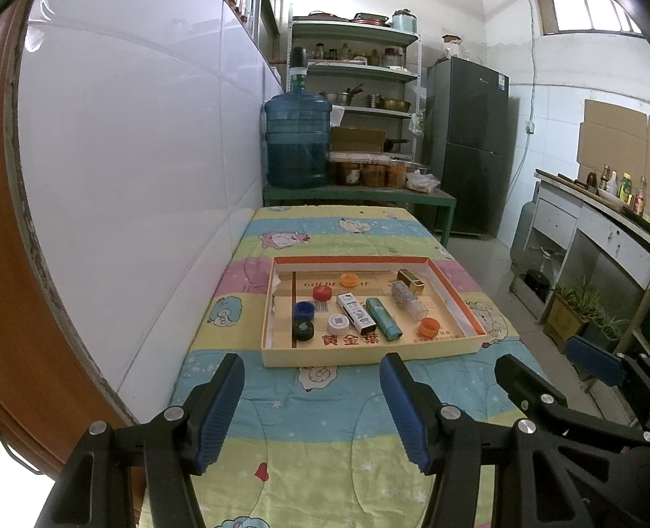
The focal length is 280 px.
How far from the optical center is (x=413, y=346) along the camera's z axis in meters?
0.315

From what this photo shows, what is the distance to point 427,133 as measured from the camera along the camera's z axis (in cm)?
204.9

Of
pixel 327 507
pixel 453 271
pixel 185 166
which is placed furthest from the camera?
pixel 453 271

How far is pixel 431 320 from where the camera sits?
1.253 feet

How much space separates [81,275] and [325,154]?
104.9cm

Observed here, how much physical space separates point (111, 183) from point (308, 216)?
25.05 inches

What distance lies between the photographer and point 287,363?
30.9 centimetres

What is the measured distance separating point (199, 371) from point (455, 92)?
223.4 cm

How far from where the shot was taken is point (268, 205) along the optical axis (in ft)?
3.489

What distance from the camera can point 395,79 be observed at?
188.8cm

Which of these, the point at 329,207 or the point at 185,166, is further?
the point at 329,207

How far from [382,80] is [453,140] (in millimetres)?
808

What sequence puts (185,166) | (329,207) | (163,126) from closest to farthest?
(163,126)
(185,166)
(329,207)

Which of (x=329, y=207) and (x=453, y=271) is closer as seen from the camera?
(x=453, y=271)

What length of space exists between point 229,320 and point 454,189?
2097mm

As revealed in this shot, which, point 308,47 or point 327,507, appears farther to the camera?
point 308,47

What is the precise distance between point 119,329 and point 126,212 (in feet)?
0.348

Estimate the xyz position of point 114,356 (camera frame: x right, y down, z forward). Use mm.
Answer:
(-179, 75, 175)

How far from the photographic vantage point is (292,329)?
1.200 ft

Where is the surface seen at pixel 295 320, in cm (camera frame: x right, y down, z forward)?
(-4.1, 7.9, 38.4)

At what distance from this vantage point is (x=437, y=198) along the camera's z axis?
1084mm

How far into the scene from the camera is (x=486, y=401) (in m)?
0.265

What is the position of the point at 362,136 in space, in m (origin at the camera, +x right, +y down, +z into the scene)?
(0.167, -0.558, 1.113)
